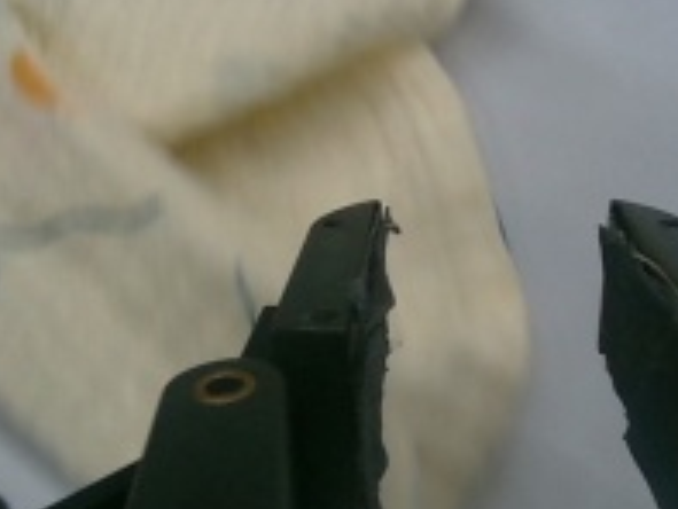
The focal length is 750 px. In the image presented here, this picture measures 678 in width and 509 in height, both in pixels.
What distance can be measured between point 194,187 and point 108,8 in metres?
0.069

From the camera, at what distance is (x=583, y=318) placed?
0.528 feet

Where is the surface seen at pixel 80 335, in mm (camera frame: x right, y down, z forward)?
(-60, 19, 186)

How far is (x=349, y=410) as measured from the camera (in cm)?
7.6

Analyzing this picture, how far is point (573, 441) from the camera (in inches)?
5.87

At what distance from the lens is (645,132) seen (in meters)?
0.180

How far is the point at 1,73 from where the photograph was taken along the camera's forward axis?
0.725 ft

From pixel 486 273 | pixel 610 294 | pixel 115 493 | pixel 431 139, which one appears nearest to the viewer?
pixel 115 493

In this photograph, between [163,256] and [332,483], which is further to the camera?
[163,256]

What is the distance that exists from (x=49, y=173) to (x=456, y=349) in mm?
117

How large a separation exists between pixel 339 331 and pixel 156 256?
122 millimetres

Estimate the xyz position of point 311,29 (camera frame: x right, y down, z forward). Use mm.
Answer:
(-7, -62, 204)

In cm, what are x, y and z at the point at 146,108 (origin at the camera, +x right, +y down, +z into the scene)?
(-5.1, -4.0, 20.8)

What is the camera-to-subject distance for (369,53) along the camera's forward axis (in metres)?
0.206

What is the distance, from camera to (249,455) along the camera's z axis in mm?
63

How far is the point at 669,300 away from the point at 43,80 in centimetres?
18.9

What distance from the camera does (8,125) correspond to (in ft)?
0.701

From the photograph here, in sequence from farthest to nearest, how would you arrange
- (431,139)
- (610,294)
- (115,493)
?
(431,139) → (610,294) → (115,493)

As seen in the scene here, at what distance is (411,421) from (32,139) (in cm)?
12.9

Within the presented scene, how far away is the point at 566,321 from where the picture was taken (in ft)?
0.529

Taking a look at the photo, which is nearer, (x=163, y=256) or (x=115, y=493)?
(x=115, y=493)

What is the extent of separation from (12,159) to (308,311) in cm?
15.8

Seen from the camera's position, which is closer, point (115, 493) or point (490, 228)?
point (115, 493)
